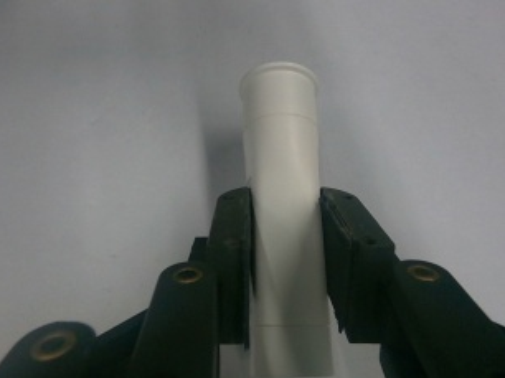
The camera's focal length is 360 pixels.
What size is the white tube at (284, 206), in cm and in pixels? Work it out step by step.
Physical size: about 7.4 cm
Endpoints: (278, 63), (292, 374)
Size in pixels = sqrt((292 - 278)^2 + (374 - 63)^2) = 311 px
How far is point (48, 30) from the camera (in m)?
0.147
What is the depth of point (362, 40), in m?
0.176
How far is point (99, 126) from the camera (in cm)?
13.3
